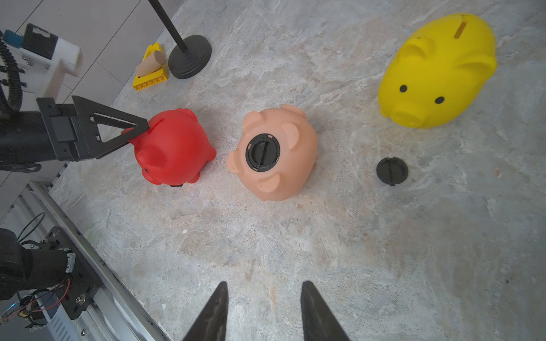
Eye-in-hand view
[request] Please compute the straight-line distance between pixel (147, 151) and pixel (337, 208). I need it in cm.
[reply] 28.7 cm
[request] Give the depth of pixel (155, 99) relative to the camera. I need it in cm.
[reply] 47.8 cm
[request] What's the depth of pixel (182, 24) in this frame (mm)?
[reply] 549 mm
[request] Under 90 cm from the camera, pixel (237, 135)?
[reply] Yes
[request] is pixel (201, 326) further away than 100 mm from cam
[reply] No
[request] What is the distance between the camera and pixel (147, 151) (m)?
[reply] 0.281 m
